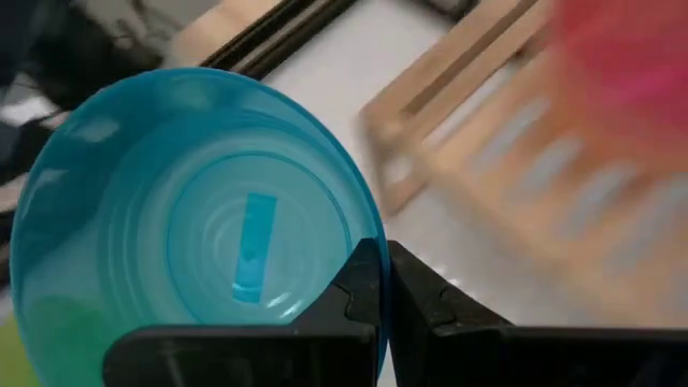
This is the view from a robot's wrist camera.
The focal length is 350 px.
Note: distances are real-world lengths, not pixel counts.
pixel column 277, row 300 → pixel column 199, row 311 length: 1.4 inches.
pixel column 443, row 82 camera depth: 8.6 inches.
depth at pixel column 100, row 163: 5.4 inches.
